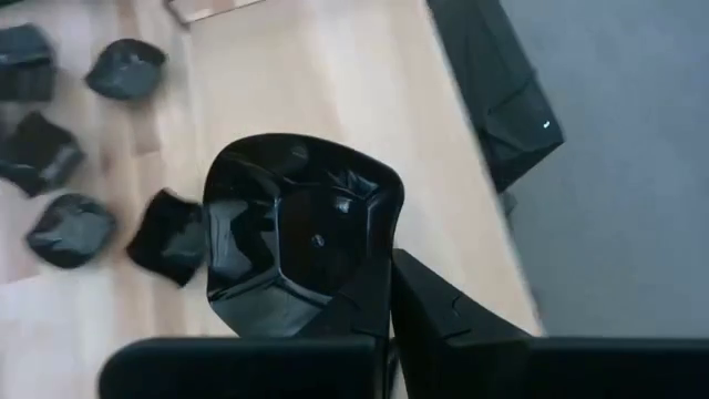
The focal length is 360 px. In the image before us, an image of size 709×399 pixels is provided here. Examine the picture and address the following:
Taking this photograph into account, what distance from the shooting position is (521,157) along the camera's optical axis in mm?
759

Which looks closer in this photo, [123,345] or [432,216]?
[432,216]

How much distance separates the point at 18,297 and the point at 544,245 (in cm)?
126.8

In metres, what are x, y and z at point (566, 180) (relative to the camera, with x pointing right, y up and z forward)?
(0.717, 0.071, 1.204)

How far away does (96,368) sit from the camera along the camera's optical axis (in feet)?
1.301

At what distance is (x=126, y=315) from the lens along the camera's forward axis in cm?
40.6

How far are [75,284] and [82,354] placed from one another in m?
0.080

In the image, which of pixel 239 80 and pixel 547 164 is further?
pixel 547 164

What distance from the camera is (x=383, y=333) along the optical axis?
0.060 meters

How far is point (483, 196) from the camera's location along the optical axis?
0.810 feet

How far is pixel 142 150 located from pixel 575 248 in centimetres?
123.3

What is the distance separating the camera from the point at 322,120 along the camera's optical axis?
0.894 ft

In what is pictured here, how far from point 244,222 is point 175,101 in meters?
0.409

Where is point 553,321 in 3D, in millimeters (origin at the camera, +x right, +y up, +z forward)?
(630, -382, 1126)

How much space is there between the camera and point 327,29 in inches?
11.36

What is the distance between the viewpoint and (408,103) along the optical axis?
0.268m

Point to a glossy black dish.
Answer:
(297, 228)

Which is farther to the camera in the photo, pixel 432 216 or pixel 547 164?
pixel 547 164
